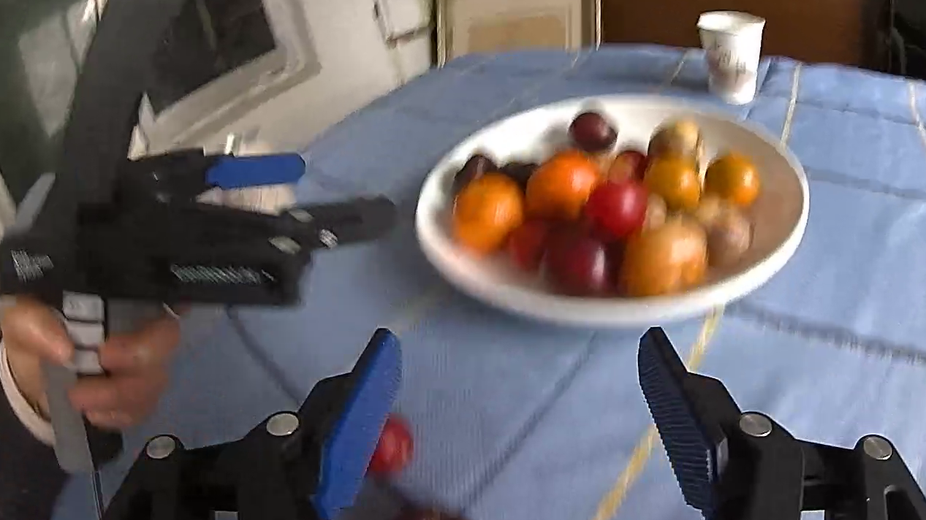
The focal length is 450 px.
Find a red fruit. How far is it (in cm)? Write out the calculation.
Location: (618, 206)
Edges: (586, 203), (644, 216)
Apparent size = √((644 − 586)² + (216 − 203)²) = 59 px
Actual size ≈ 3.0 cm
Distance from the camera = focal length × actual size / apparent size = 450 × 3.0 / 59 = 22.9 cm
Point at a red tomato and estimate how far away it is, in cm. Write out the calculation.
Location: (528, 239)
Edges: (521, 269), (532, 219)
Apparent size = √((532 − 521)² + (269 − 219)²) = 51 px
Actual size ≈ 2.9 cm
Distance from the camera = focal length × actual size / apparent size = 450 × 2.9 / 51 = 25.6 cm
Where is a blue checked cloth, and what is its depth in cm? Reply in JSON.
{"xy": [533, 430], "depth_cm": 18.9}
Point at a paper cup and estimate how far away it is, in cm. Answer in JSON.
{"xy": [731, 38], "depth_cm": 39.8}
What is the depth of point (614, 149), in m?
0.374
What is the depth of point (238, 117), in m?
1.155
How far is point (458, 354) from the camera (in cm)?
23.4
